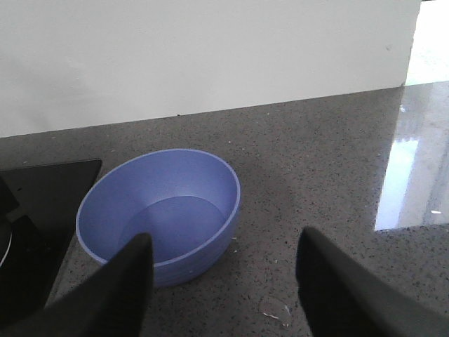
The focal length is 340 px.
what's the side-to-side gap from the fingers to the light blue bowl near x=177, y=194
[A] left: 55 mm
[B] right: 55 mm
A
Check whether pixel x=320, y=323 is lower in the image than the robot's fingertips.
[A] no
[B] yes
B
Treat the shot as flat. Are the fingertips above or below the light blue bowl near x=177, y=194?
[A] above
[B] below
B
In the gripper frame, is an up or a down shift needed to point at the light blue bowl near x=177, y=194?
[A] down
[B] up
A
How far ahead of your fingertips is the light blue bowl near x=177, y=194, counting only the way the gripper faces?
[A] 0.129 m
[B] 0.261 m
B
